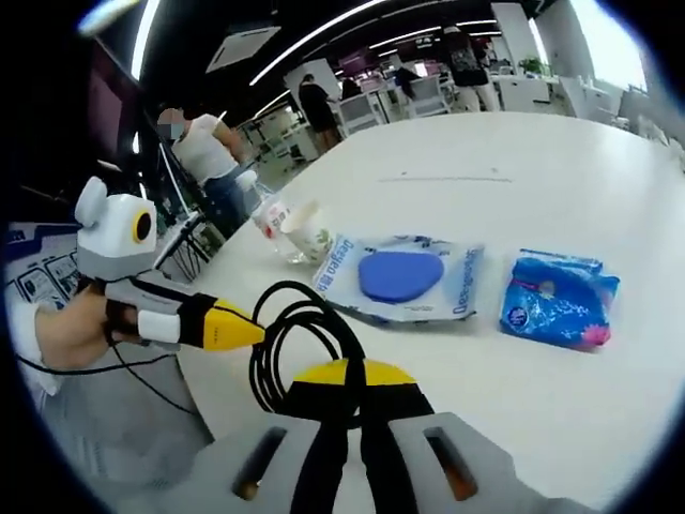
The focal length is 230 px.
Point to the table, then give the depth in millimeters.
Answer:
(514, 161), 349 millimeters

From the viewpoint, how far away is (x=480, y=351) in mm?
171

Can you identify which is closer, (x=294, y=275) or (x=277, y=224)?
(x=277, y=224)

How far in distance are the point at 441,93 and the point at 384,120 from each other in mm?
1209

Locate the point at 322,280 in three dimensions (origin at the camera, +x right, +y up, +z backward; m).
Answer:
(-0.042, -0.026, -0.308)

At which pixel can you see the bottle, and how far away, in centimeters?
(273, 220), 33.2 centimeters

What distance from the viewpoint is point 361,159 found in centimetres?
66.2

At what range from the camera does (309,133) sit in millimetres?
3589

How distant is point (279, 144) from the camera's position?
4.21 meters

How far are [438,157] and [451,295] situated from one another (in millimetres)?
395

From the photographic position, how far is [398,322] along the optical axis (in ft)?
0.76

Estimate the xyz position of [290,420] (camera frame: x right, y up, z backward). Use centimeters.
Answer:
(-1.9, -4.8, -5.4)

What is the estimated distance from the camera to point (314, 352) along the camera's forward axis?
0.804 feet

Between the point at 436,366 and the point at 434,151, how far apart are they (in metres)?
0.52

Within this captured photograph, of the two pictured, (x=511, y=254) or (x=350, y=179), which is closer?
(x=511, y=254)

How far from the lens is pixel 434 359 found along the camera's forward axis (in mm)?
187

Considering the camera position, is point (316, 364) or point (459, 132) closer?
point (316, 364)

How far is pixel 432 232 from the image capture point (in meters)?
0.30

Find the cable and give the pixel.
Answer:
[305, 320]

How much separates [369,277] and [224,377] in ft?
0.86
